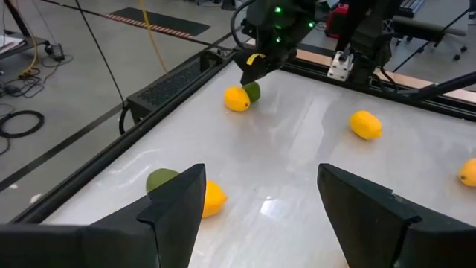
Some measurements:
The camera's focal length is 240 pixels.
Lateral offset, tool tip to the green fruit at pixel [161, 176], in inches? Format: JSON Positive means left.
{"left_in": 5.0}
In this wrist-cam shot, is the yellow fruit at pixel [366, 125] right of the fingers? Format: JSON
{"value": true}
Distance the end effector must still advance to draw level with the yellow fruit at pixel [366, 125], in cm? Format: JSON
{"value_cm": 36.6}
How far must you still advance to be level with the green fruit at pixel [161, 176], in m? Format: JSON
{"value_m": 0.219}
